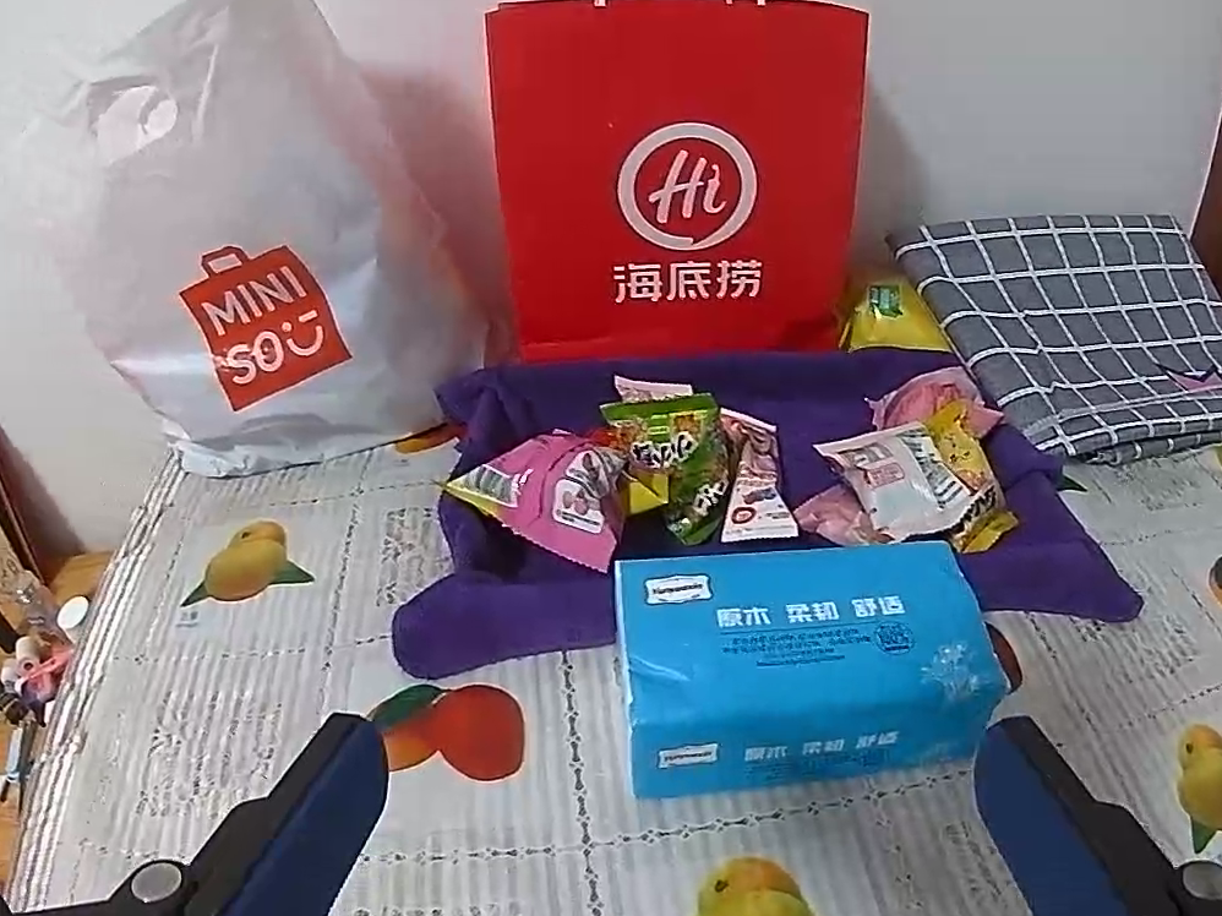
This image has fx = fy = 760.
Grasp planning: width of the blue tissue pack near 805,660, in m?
~0.097 m

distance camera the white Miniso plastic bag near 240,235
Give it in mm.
~344 mm

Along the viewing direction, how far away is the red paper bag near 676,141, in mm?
~403 mm

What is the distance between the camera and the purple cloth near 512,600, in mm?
~338 mm

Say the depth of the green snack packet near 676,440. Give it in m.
~0.395 m

